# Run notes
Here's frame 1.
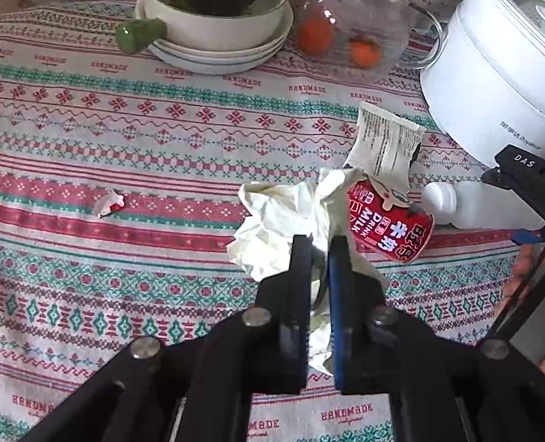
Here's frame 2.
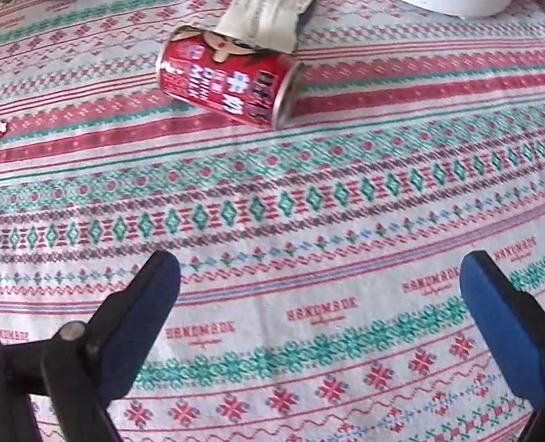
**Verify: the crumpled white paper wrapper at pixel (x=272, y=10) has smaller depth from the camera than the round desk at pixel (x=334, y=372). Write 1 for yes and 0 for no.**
0

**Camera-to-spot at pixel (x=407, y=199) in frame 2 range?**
~8.8 in.

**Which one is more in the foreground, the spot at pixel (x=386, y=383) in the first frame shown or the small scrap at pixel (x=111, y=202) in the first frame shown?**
The spot at pixel (x=386, y=383) in the first frame shown.

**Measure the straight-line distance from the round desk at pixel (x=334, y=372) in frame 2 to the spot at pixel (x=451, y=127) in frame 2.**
~7.5 in.

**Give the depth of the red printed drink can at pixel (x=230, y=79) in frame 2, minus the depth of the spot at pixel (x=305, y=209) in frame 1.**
2.2 in.

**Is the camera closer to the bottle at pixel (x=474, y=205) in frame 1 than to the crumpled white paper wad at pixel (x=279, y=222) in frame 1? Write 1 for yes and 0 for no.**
0

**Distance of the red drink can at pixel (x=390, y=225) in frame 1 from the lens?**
~10.3 in.

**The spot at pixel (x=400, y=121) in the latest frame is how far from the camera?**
~9.4 in.

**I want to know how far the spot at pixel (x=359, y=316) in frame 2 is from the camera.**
~8.0 in.

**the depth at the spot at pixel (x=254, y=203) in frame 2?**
~8.8 in.

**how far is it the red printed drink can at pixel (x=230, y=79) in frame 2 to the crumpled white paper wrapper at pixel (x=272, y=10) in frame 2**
~4.1 in.

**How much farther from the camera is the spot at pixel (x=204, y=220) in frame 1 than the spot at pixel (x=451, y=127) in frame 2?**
1.6 in.

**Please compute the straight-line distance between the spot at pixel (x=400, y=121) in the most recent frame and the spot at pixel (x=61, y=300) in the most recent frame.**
~10.4 in.

